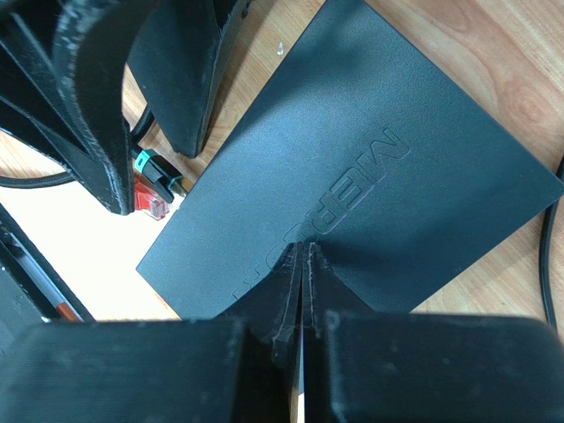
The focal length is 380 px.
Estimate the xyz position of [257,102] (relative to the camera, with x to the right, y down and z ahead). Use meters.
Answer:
(-0.009, -0.041, 0.144)

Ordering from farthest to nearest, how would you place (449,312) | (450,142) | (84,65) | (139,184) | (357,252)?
(139,184), (449,312), (357,252), (450,142), (84,65)

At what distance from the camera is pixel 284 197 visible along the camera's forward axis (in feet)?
0.49

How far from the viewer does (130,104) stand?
200mm

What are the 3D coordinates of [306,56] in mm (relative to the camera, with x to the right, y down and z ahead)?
(9, -55, 132)

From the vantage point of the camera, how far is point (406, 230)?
0.13 m

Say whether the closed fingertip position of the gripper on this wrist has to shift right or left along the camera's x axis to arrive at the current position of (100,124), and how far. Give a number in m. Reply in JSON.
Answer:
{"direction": "left", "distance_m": 0.059}

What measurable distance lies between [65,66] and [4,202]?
23.0 cm

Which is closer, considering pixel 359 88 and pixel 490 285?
pixel 359 88

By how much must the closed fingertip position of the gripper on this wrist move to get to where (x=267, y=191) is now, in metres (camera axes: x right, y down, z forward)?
(-0.013, -0.025, 0.003)

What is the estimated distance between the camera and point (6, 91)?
0.11 meters

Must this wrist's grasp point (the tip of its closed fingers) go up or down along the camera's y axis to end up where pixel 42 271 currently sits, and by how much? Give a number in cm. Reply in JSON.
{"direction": "down", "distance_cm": 2.5}

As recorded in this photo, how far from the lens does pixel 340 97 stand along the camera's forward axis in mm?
131

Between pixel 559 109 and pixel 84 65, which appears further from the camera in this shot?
pixel 559 109

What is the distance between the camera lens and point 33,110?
0.12 meters

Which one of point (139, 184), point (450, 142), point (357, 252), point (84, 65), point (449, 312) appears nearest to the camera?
point (84, 65)

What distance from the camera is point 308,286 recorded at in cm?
10.1

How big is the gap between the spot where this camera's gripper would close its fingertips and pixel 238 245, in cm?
3.0

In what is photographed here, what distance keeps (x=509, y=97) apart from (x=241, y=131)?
101 mm

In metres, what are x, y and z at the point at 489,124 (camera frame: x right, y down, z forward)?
(0.065, -0.027, 0.114)

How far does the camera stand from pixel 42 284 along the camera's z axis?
0.28m

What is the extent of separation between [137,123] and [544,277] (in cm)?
19.8

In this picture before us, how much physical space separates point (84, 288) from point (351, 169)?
204mm

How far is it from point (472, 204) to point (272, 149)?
74 millimetres

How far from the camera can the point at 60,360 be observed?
0.109ft

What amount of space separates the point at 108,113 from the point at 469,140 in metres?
0.11
